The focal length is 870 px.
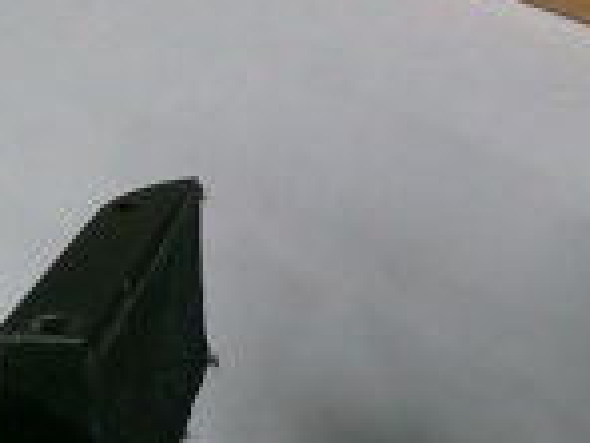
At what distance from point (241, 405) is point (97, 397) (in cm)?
6.5

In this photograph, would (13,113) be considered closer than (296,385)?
No

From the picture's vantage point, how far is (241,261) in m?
0.146

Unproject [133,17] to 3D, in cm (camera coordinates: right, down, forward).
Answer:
(-3.4, -4.3, 18.3)

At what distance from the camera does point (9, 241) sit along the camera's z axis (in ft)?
0.515

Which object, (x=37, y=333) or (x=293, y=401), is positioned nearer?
(x=37, y=333)

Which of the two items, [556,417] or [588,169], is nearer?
[556,417]

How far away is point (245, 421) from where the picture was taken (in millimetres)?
130

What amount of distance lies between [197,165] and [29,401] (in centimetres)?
9.2

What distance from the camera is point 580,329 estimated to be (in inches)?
5.03

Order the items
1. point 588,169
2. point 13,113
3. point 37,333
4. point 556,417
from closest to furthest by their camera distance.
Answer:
1. point 37,333
2. point 556,417
3. point 588,169
4. point 13,113

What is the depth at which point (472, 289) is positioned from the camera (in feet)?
0.442

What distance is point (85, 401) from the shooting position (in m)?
0.069

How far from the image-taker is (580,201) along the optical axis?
0.458ft

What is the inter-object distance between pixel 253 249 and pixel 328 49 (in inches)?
1.82

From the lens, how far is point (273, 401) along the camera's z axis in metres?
0.131

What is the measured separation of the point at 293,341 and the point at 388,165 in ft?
0.118

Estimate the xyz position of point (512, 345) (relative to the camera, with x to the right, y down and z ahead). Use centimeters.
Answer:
(3.3, 1.8, 12.9)

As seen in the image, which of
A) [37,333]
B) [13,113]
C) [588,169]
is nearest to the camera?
[37,333]

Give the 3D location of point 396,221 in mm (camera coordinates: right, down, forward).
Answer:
(17, 0, 144)

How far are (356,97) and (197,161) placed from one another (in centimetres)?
3.2

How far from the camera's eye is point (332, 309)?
13.8 cm
